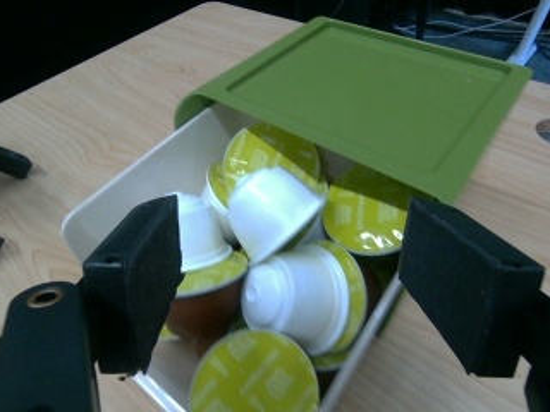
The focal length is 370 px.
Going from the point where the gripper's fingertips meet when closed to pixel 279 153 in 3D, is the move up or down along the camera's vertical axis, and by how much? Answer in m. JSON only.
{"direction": "up", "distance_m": 0.035}

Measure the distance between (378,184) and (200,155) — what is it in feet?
0.331

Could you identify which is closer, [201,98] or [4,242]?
[201,98]

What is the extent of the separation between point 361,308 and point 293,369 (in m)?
0.040

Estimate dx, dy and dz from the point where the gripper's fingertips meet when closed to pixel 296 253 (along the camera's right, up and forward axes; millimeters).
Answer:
(7, -15, 61)

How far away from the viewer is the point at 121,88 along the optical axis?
0.454 meters

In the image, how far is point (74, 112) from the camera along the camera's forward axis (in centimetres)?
42.2

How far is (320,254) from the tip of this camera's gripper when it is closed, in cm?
6.8

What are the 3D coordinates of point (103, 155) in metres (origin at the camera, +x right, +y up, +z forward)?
(-0.173, 0.051, 0.367)

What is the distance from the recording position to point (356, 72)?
0.216 metres

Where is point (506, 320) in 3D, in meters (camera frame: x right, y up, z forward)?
(0.041, -0.020, 0.069)

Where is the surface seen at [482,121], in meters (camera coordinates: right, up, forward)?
(0.095, 0.039, 0.177)

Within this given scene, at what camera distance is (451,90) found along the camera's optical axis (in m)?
0.201

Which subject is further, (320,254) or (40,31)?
(40,31)

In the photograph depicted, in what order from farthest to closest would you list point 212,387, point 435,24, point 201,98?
point 435,24, point 201,98, point 212,387

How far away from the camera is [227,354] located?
152mm

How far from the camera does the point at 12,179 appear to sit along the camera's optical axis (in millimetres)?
348

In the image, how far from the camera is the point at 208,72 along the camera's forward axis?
18.56 inches

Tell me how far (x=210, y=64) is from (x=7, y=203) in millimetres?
293

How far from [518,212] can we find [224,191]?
0.797 ft

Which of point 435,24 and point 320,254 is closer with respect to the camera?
point 320,254

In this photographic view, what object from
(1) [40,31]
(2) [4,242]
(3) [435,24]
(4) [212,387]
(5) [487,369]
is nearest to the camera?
(5) [487,369]

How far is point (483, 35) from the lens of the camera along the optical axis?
73.49 inches

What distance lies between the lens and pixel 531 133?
1.216 feet

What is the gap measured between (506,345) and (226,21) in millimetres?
615

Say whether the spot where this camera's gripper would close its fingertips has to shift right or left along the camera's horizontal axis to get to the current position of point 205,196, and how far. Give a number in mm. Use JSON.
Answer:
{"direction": "left", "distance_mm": 42}

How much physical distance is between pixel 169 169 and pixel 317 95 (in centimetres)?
8.9
